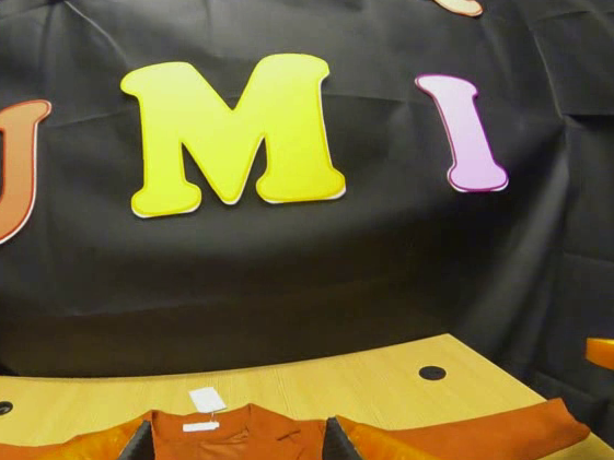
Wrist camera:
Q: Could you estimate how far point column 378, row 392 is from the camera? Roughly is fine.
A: It's 21 in away.
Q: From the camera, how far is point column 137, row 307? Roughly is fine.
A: Maybe 21 in.
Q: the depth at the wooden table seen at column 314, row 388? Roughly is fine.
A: It's roughly 21 in from the lens.
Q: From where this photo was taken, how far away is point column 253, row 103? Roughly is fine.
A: Estimated at 22 in.
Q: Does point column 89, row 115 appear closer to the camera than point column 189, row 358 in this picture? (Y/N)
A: Y
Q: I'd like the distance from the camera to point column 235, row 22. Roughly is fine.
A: Point column 235, row 22 sits about 22 in away.
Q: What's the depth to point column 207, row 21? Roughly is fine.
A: Around 21 in.
